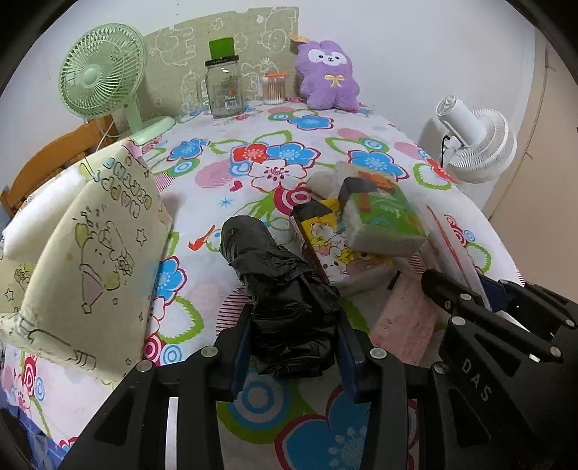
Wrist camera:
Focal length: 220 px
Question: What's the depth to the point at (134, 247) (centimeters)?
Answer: 12.6 centimeters

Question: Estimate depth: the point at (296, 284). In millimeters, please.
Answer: 106 millimeters

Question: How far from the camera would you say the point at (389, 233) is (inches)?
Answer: 4.8 inches

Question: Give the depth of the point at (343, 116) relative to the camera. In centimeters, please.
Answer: 38.3 centimeters

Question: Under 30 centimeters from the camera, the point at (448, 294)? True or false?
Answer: True

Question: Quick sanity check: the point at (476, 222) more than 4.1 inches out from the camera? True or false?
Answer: True

